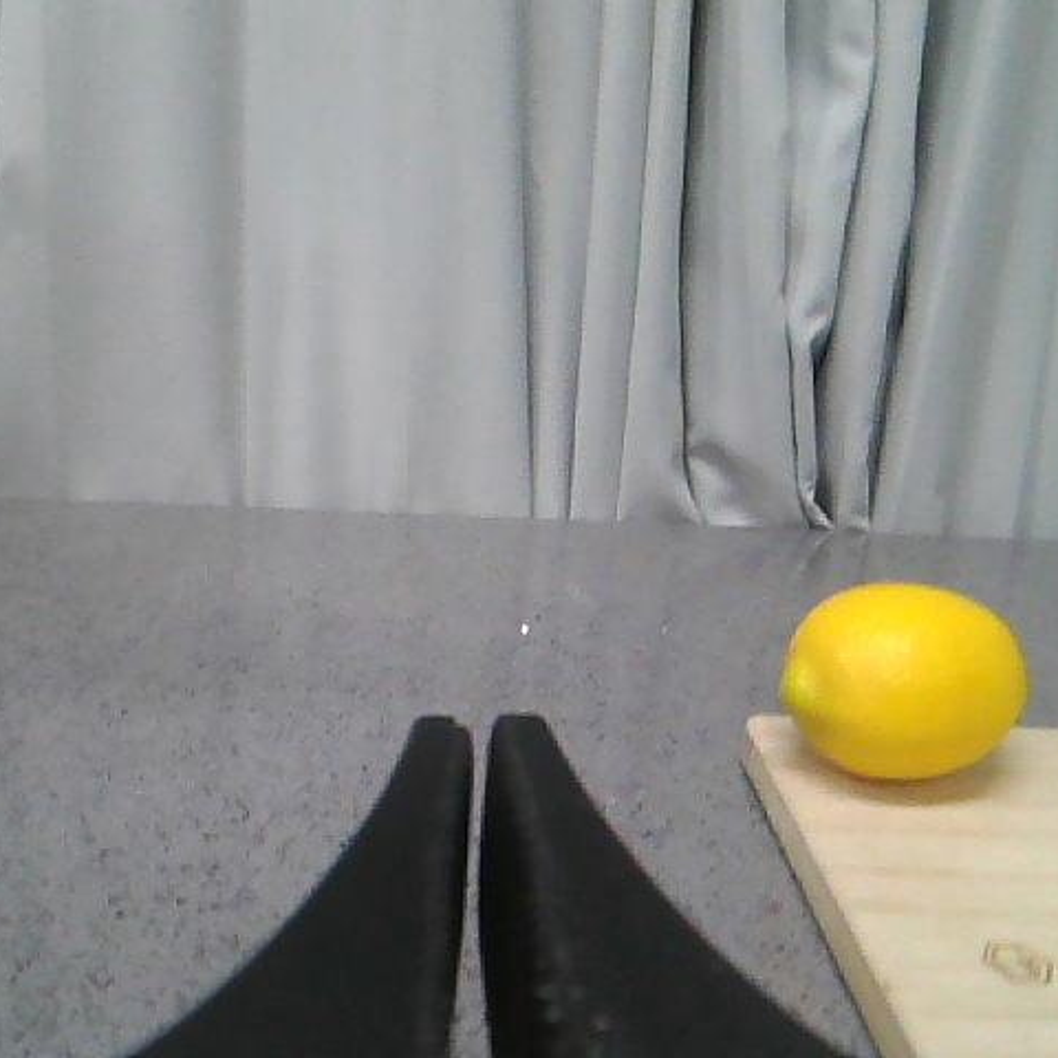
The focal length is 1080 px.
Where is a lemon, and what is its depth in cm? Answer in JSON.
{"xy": [904, 684], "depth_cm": 35.0}
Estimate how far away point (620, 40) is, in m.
0.660
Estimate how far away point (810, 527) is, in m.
0.750
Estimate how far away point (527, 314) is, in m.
0.723
